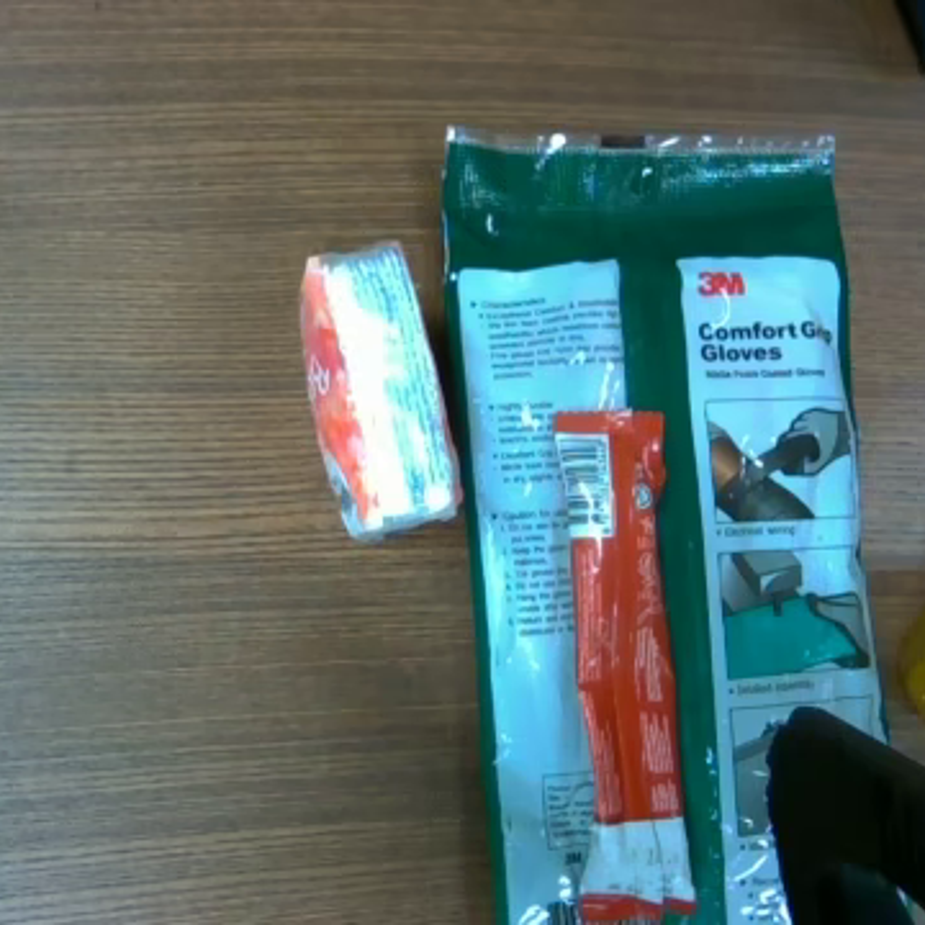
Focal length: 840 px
From the jaws, how far left or right is the pale green plastic packet at x=646, y=283? Reply in plain English.

Should be 0.096 meters to the right.

I need the approach-axis distance from the fingertips to the pale green plastic packet at x=646, y=283. Reply in plain English.

0.191 meters or so.

